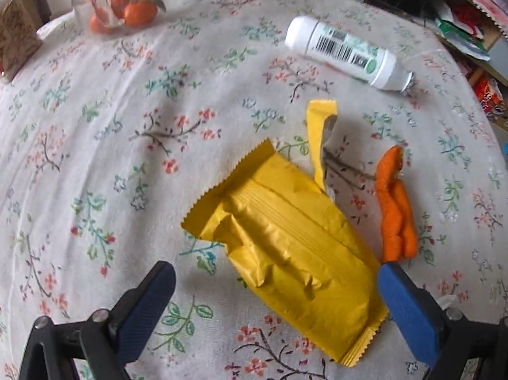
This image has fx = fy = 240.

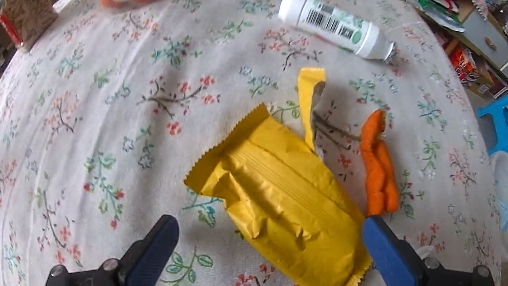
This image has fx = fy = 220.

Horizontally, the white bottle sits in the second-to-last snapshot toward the right.
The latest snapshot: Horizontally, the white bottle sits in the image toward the right.
